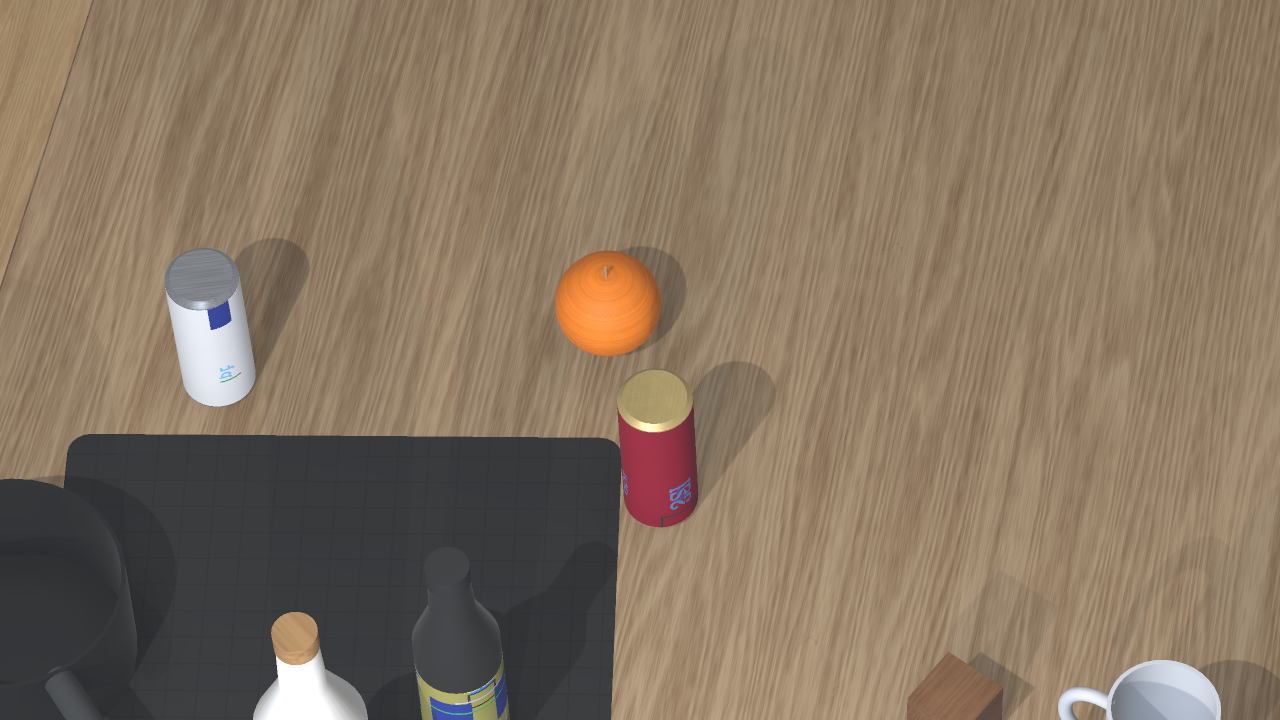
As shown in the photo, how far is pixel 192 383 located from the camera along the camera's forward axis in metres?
4.018

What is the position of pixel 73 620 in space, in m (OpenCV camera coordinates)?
(-0.400, 0.184, 3.938)

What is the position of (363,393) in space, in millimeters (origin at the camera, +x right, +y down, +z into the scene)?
(-200, 24, 4041)

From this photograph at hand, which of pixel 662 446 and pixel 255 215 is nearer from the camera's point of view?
pixel 662 446

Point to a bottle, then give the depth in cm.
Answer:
(457,647), 373.1 cm

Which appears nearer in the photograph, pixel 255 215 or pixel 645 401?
pixel 645 401

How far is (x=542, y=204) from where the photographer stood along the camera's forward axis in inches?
162.50

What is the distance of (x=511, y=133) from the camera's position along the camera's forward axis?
13.663ft

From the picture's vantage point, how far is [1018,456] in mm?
3990

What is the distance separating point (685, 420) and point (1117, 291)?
38.6cm

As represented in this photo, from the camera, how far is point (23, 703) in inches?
150.59

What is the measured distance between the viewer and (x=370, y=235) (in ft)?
13.510

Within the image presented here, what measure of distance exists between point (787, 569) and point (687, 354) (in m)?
0.197

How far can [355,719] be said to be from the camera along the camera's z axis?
3.660 metres

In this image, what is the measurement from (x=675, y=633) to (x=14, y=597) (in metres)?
0.470

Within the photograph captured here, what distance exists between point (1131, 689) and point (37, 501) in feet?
2.548

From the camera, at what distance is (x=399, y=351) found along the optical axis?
4060 millimetres
